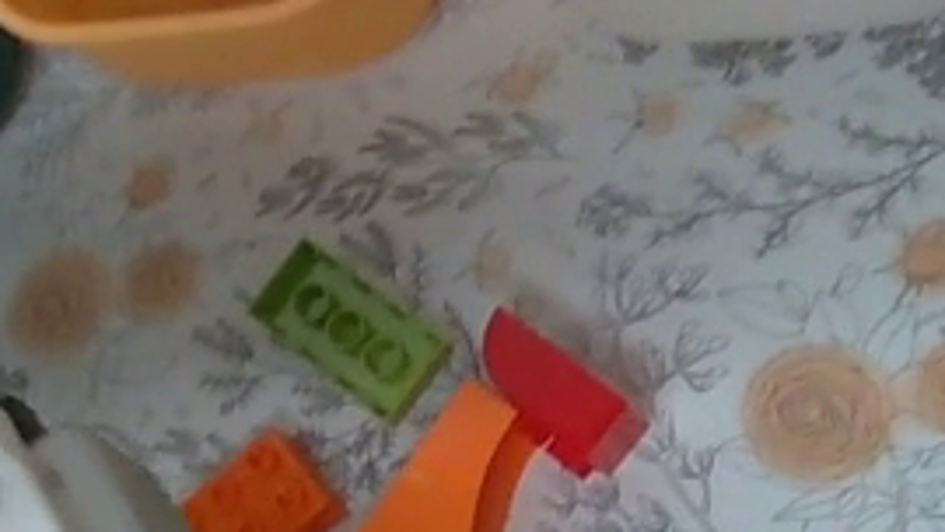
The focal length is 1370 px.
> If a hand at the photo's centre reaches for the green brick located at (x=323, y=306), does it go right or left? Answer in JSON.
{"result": "left"}
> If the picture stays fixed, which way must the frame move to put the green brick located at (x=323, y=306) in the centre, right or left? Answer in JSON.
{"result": "left"}
